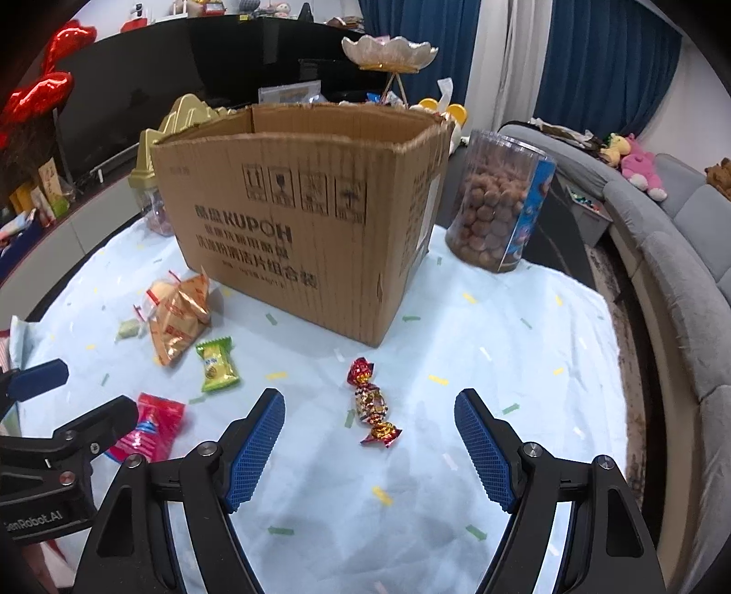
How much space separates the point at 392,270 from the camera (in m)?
0.162

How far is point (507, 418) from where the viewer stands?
17.9 cm

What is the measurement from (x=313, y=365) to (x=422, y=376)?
81mm

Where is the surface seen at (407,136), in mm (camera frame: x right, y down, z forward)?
(34, -161, 217)

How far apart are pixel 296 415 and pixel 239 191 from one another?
0.497ft

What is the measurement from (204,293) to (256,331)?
0.180 ft

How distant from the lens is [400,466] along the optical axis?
157 millimetres

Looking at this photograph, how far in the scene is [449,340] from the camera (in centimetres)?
22.5

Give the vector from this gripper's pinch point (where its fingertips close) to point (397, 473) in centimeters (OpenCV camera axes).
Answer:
(1.6, 6.2, 2.5)

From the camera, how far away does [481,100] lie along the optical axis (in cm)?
167.5

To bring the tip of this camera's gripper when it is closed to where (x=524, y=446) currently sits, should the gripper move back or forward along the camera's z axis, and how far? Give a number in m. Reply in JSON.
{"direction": "back", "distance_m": 0.058}

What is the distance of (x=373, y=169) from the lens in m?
0.113

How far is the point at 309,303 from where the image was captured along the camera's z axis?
20.8 cm

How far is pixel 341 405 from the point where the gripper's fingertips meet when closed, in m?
0.064

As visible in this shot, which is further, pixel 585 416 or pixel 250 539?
pixel 585 416

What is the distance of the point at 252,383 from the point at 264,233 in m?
0.106

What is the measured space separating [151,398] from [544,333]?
1.115ft

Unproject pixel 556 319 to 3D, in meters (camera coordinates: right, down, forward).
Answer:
(0.192, 0.005, 0.245)

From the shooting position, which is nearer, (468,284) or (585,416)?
(585,416)

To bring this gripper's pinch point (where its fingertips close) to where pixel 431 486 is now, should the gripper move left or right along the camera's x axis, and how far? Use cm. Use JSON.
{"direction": "right", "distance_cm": 3.7}

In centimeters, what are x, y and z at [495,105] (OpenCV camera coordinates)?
(102.8, -171.4, 166.6)

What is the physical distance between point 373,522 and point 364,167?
18.8cm

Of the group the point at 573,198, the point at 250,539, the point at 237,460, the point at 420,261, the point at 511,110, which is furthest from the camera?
the point at 511,110

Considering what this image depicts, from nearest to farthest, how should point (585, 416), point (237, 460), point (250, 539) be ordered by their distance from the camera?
point (237, 460)
point (250, 539)
point (585, 416)

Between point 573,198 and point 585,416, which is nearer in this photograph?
point 585,416

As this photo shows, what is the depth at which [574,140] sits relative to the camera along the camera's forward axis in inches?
48.71

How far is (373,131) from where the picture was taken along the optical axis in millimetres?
226
